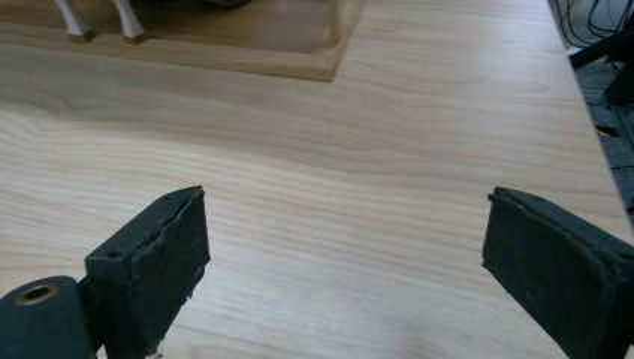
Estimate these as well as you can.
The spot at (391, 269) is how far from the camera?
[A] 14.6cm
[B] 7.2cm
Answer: A
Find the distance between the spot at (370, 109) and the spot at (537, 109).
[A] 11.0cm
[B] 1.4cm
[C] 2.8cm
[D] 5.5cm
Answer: A
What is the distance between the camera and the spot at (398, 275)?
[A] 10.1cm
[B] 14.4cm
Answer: B
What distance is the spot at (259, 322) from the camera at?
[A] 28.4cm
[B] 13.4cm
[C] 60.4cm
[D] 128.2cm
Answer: B
